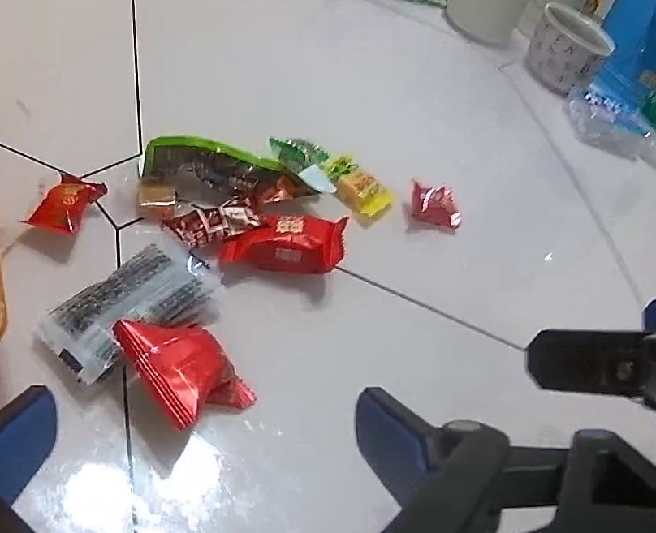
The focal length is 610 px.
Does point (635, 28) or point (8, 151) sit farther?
point (635, 28)

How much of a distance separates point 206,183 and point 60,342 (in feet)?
0.424

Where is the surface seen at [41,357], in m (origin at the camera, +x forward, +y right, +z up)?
(0.263, -0.135, -0.045)

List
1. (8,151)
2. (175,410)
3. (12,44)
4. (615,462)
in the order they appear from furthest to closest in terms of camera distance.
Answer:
1. (12,44)
2. (8,151)
3. (175,410)
4. (615,462)

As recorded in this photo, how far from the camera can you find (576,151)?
538 millimetres

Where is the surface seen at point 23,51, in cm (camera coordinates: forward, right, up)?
(38.9, -22.2, 16.2)

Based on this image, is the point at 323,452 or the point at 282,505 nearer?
the point at 282,505

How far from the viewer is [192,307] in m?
0.289

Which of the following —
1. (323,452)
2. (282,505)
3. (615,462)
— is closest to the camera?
(615,462)

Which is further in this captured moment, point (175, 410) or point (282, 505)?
point (282, 505)

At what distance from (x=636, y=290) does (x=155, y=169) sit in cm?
37.6

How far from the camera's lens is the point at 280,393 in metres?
0.296

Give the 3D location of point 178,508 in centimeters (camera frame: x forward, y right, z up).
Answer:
(24.5, -6.2, -10.7)

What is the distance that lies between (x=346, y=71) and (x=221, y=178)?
20.3 centimetres

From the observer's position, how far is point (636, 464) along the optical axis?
0.086m

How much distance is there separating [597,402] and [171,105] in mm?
350

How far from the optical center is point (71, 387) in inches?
10.25

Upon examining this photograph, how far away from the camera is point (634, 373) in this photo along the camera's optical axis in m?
0.157

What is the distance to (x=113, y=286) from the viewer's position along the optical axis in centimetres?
27.4

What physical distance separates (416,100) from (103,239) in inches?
11.73

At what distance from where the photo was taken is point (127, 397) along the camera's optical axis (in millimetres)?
267

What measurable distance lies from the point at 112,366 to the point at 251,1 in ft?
1.300

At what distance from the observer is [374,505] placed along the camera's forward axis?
0.906ft
